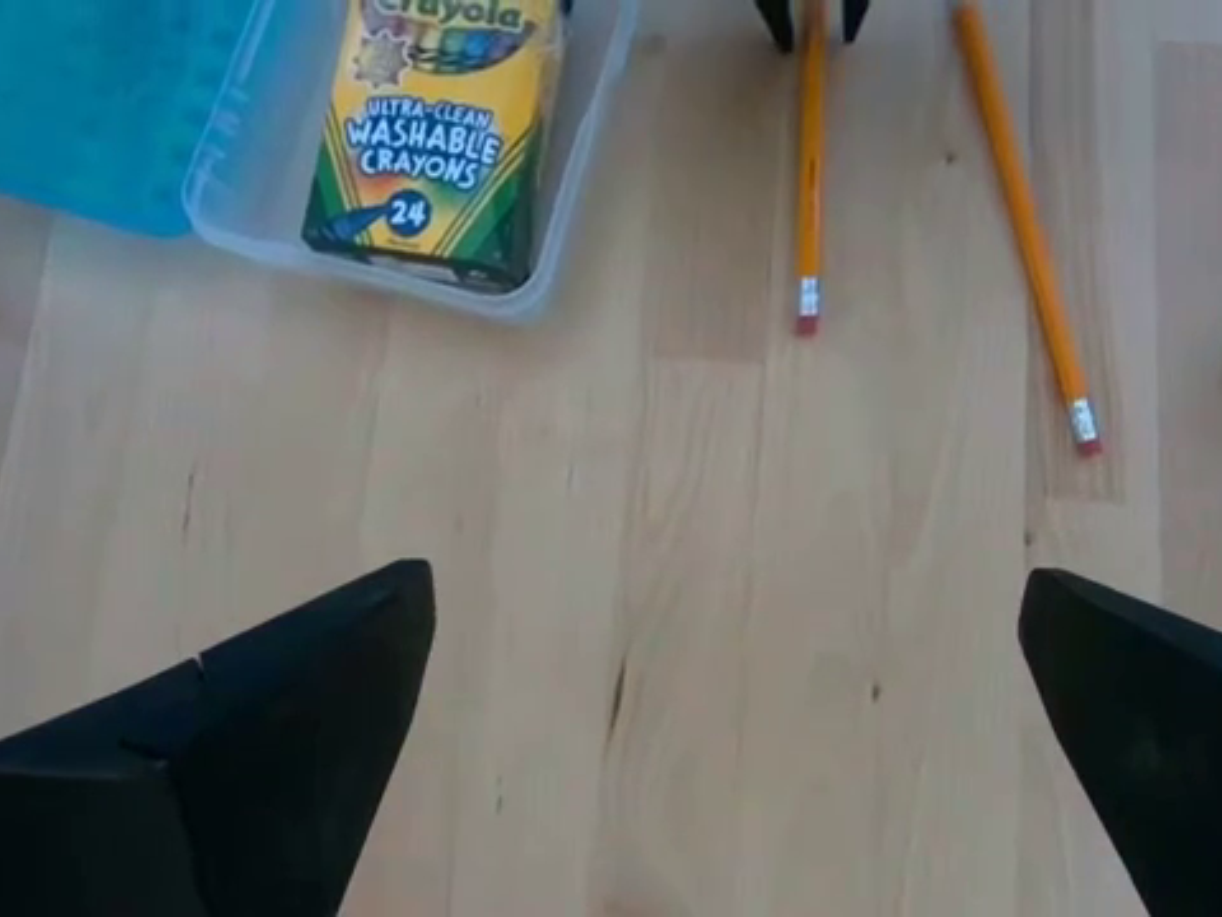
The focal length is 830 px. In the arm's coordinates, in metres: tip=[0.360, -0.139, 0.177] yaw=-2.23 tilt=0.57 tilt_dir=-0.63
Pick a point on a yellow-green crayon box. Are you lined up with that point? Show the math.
Yellow-green crayon box: pixel (431, 128)
Where the gripper would land: (695, 639)
Gap right in the image ≈ -0.088 m
Gap up in the image ≈ 0.166 m
Image right, in the arm's axes = (cos(yaw), sin(yaw)) = (cos(-2.23), sin(-2.23)) = (-0.612, -0.790)
Image up, in the arm's axes = (-sin(yaw), cos(yaw)) = (0.790, -0.612)
Move = gap right × image right + gap up × image up = -0.088 × (-0.612, -0.790) + 0.166 × (0.790, -0.612) = (0.185, -0.032) m
Goal = tip + move = (0.360, -0.139) + (0.185, -0.032) = (0.545, -0.171) m
Distance to move = √(0.185² + (-0.032)²) = 0.188 m
Lined up (within 0.02 m)? 0.188 ≥ 0.02, so no
